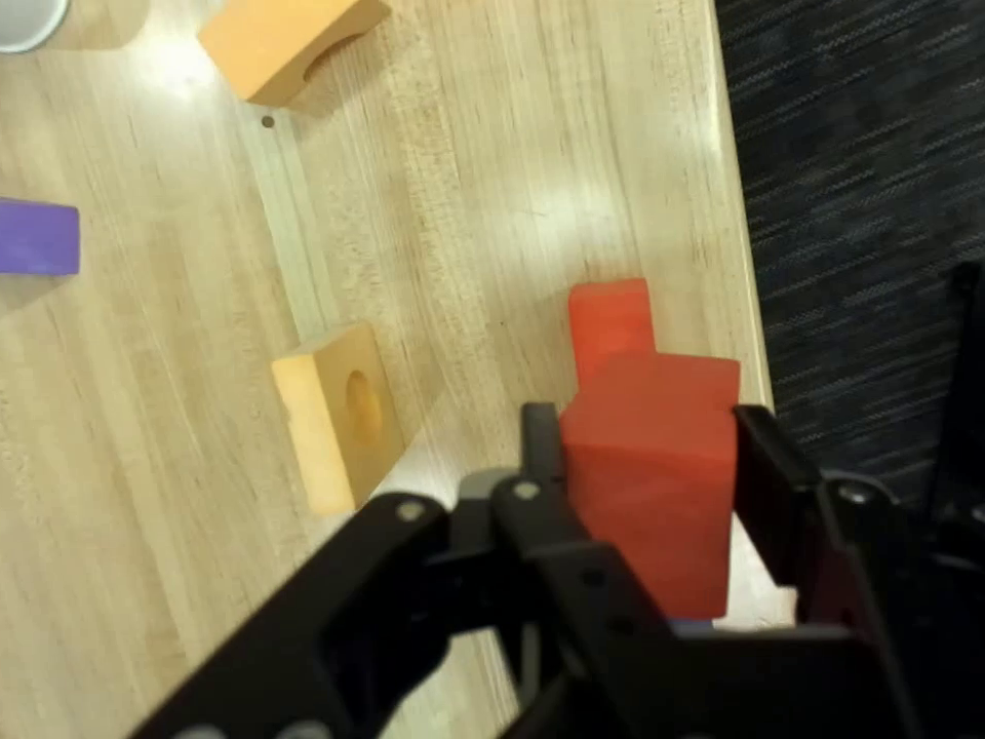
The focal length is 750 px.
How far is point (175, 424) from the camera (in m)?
0.434
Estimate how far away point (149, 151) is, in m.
0.398
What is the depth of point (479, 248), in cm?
37.8
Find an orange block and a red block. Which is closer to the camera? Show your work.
Orange block: at (648, 432), depth ≈ 15.8 cm
Red block: at (613, 332), depth ≈ 33.5 cm
Depths: 15.8 < 33.5
Closer: orange block
